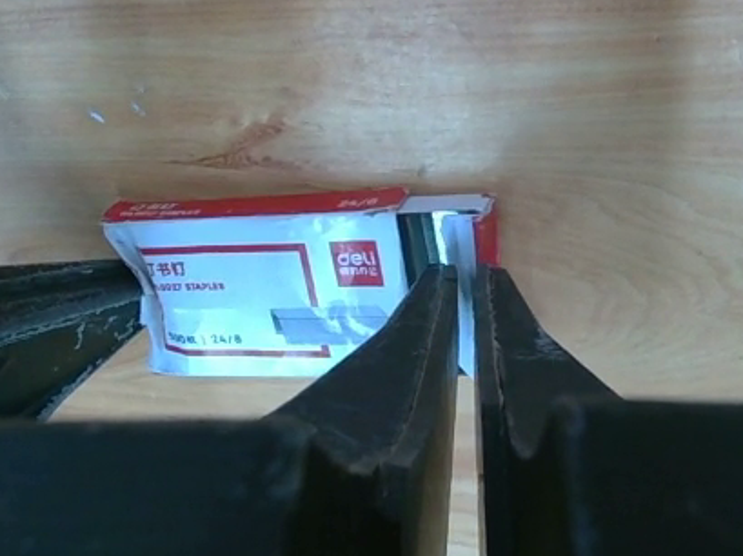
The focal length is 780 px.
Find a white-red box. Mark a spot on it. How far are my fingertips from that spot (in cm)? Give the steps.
Where the fingertips would meet: pixel (433, 288), depth ≈ 14.9 cm
White-red box: pixel (277, 275), depth ≈ 16.0 cm
Ahead = object depth − fingertip depth = 16.0 − 14.9 = 1.1 cm
Right of the fingertips ≈ -3.3 cm
Down from the fingertips ≈ -0.1 cm
Distance = √(ahead² + right² + down²) = √(1.1² + (-3.3)² + (-0.1)²) = 3.5 cm
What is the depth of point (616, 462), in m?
0.033
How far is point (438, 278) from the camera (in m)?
0.135
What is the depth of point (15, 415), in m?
0.155
